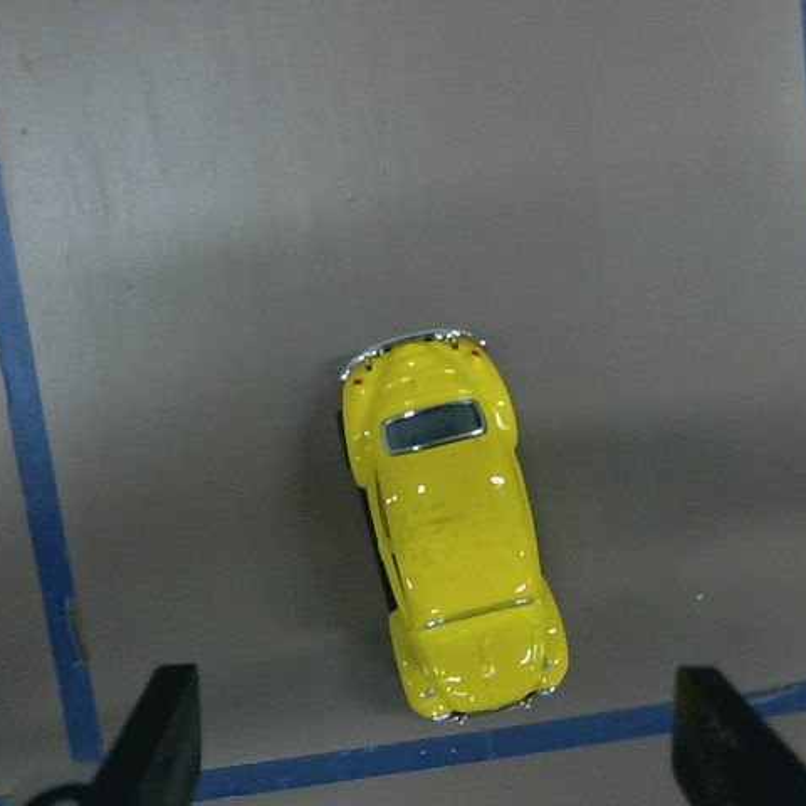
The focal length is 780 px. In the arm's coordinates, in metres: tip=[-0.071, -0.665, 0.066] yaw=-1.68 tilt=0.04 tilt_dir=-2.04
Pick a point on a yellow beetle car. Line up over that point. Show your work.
Yellow beetle car: at (429, 420)
Going straight down, the gripper lands at: (412, 615)
Offset right in the picture ≈ 0.005 m
Offset up in the picture ≈ 0.050 m
Picture right, in the arm's axes = (cos(yaw), sin(yaw)) = (cos(-1.68), sin(-1.68)) = (-0.109, -0.994)
Picture up, in the arm's axes = (-sin(yaw), cos(yaw)) = (0.994, -0.109)
Move = offset right · picture right + offset up · picture up = 0.005 · (-0.109, -0.994) + 0.050 · (0.994, -0.109) = (0.049, -0.010) m
Target = tip + move = (-0.071, -0.665) + (0.049, -0.010) = (-0.022, -0.675) m
Distance to move = √(0.049² + (-0.010)²) = 0.050 m
Already lined up (within 0.02 m)? 0.050 ≥ 0.02, so no
